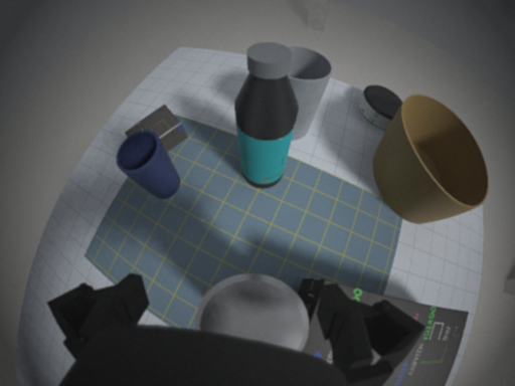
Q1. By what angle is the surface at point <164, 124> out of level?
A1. 0 degrees.

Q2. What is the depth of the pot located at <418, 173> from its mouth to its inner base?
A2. 0.094 metres.

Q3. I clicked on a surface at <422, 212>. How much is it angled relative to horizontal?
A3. 84 degrees.

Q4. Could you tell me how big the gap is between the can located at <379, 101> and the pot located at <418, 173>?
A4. 0.012 metres.

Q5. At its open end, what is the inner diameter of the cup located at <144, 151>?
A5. 0.046 metres.

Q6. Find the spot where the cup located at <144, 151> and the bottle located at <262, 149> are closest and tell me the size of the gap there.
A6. 0.078 metres.

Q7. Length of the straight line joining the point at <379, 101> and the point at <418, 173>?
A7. 0.174 metres.

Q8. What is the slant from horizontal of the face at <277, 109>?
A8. 67 degrees.

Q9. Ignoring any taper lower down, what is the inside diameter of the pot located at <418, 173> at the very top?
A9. 0.161 metres.

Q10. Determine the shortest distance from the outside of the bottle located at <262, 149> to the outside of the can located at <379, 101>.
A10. 0.174 metres.

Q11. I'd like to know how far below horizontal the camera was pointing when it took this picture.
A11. 68 degrees.

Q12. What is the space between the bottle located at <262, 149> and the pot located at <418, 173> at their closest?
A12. 0.123 metres.

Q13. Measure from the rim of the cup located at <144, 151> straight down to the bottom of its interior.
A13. 0.077 metres.

